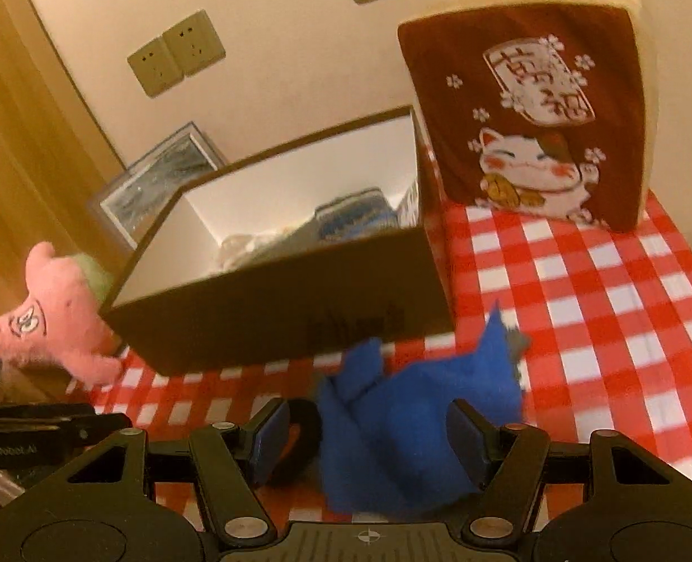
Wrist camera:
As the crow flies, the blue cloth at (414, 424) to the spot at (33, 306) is 50 centimetres.
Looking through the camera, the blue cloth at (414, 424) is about 28 centimetres away.
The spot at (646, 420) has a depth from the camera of 22 centimetres.
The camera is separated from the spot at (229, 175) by 54 centimetres.
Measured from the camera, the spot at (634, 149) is 28 centimetres away.
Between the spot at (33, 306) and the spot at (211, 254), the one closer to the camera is the spot at (33, 306).
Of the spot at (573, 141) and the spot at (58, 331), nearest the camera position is the spot at (573, 141).
